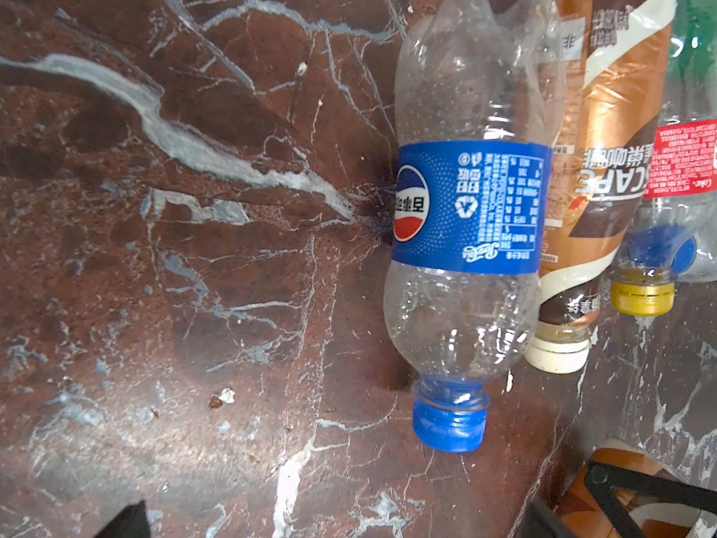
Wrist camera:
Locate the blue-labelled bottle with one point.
(466,214)

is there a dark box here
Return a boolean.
false

